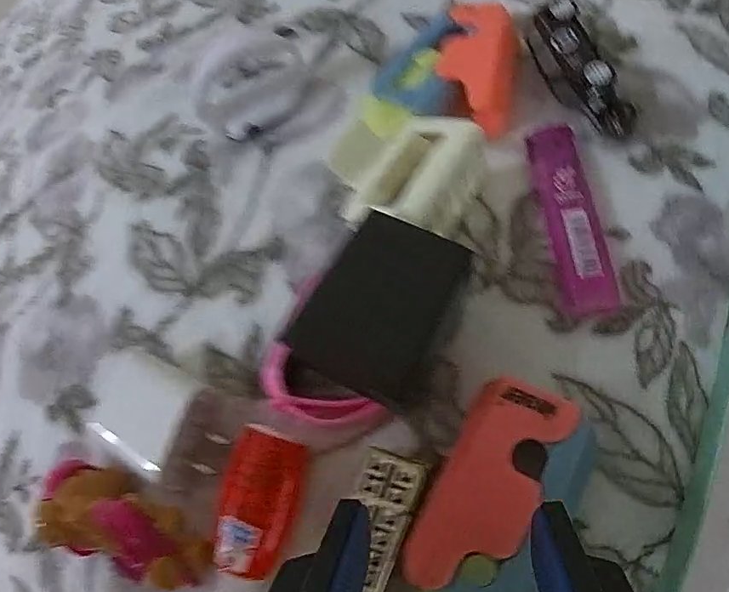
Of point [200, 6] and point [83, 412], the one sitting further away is point [200, 6].
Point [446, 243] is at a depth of 15.6 cm.
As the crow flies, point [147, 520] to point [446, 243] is 14.2 cm.
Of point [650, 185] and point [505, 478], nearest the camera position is point [505, 478].
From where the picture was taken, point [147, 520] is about 16.8 cm away.
